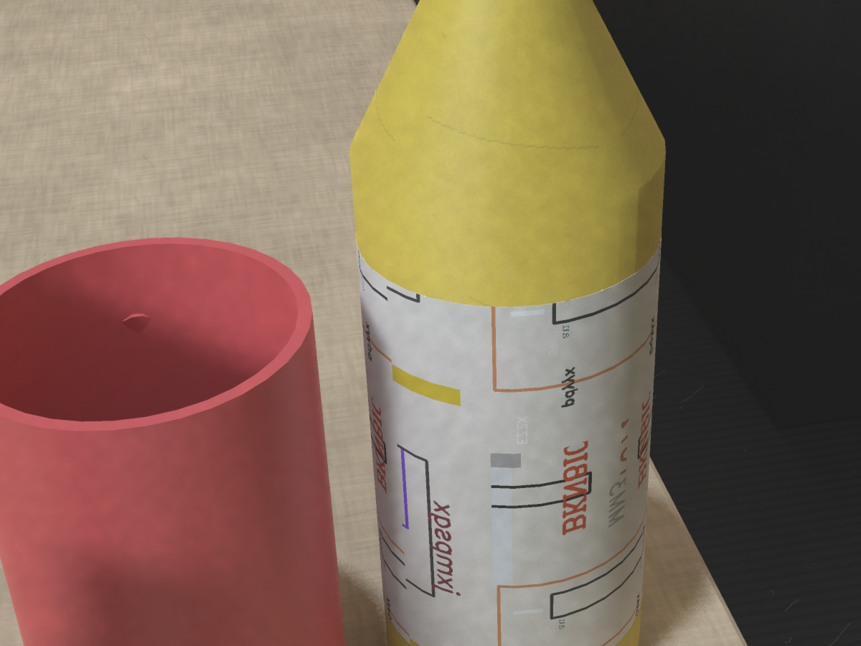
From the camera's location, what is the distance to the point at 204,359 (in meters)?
0.340

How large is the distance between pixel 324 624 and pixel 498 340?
83 mm

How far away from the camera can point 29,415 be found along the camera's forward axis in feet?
0.879

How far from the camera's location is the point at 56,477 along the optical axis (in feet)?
0.888

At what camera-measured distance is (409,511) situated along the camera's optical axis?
0.325 m

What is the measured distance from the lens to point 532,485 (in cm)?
30.7

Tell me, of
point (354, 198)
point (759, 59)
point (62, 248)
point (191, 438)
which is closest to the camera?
point (191, 438)

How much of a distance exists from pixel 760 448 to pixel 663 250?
418 millimetres

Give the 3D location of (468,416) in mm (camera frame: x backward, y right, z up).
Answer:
(-299, 8, -20)

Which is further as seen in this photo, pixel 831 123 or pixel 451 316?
pixel 831 123

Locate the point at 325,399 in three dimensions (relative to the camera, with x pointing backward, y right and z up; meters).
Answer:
(-0.467, -0.035, -0.025)

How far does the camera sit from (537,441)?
0.301m

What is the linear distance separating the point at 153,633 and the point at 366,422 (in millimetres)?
172

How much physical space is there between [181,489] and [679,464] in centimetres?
126.6

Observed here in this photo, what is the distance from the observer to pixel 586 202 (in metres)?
0.275

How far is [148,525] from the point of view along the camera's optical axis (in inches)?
10.87

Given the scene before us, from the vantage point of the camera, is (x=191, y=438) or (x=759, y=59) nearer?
(x=191, y=438)

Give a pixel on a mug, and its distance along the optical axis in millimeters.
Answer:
[170,486], 272 millimeters
